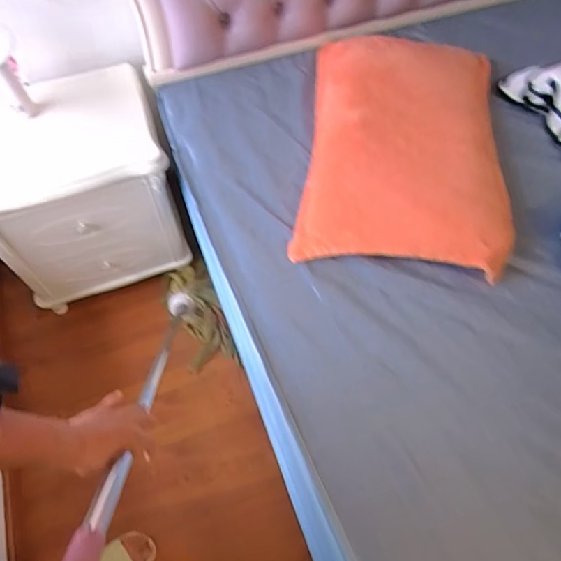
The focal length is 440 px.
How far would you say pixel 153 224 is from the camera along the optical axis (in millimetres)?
1193

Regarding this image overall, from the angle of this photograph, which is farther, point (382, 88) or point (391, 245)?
point (382, 88)

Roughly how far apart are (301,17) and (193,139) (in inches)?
17.17

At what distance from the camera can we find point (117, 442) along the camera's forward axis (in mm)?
563

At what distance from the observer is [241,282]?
3.042 feet

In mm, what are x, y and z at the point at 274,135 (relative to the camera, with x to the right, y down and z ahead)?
(-14, -346, 1055)

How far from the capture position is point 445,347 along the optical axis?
826 mm

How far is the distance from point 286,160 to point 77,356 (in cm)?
84.6

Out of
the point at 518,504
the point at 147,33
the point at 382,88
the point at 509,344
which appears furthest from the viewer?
the point at 147,33

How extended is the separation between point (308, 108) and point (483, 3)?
27.51 inches

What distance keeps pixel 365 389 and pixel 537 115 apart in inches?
34.05

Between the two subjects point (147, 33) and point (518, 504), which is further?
point (147, 33)

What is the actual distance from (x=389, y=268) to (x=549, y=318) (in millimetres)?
306

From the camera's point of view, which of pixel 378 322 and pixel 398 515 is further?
pixel 378 322

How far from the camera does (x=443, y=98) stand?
1.014 m

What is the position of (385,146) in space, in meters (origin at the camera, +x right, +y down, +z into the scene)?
(0.223, -0.284, 0.937)

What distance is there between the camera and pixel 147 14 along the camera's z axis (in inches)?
41.60

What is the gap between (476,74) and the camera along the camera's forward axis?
1.143 m

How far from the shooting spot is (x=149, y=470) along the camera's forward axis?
1158mm

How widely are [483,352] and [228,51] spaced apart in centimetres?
94.3

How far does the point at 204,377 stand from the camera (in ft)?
4.204

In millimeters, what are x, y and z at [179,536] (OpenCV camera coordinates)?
(-252, 640, 1102)

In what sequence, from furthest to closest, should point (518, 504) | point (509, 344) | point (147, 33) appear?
point (147, 33), point (509, 344), point (518, 504)
